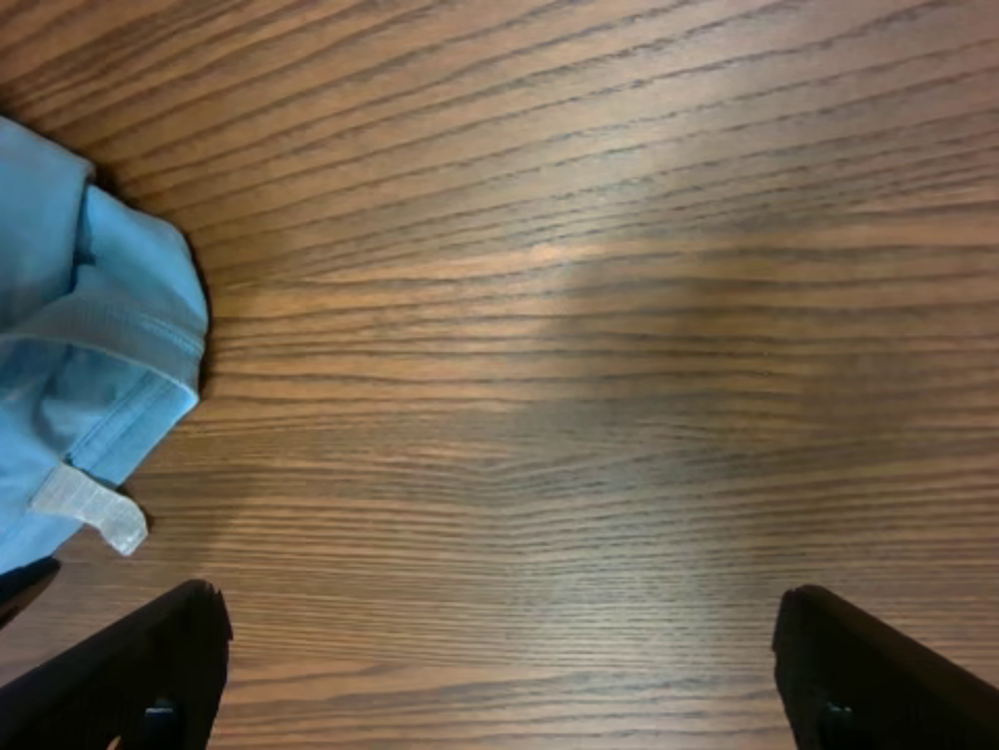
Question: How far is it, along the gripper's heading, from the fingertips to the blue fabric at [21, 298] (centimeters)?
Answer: 15.9

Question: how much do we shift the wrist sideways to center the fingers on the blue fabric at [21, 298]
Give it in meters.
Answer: left by 0.175

